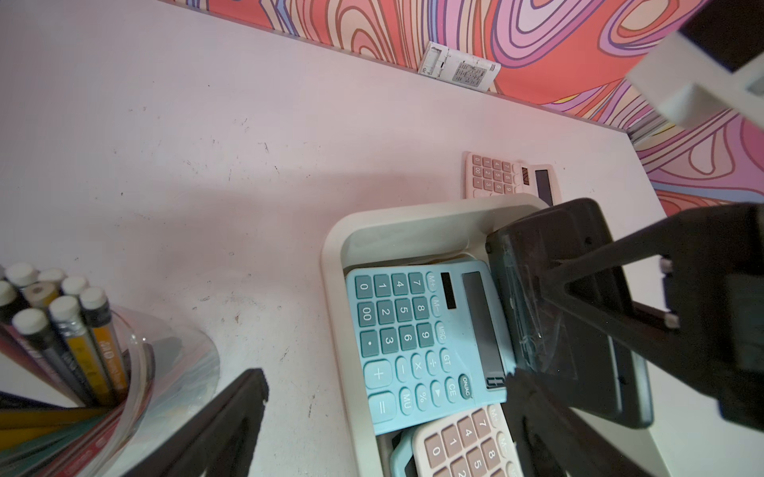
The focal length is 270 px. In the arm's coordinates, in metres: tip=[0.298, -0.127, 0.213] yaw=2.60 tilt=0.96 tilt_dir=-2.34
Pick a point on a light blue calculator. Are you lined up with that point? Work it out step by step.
Light blue calculator: pixel (436, 353)
Going straight down, the gripper lands at: (348, 381)
Offset right in the picture ≈ 0.075 m
Offset up in the picture ≈ 0.017 m
Picture right, in the arm's axes = (cos(yaw), sin(yaw)) = (cos(2.60), sin(2.60)) = (-0.857, 0.516)
Picture up, in the arm's axes = (-sin(yaw), cos(yaw)) = (-0.516, -0.857)
Move = offset right × picture right + offset up × picture up = 0.075 × (-0.857, 0.516) + 0.017 × (-0.516, -0.857) = (-0.073, 0.024) m
New position = tip + move = (0.298, -0.127) + (-0.073, 0.024) = (0.225, -0.103) m
Length of the move = √((-0.073)² + 0.024²) = 0.077 m
Lined up (within 0.02 m)? 0.077 ≥ 0.02, so no
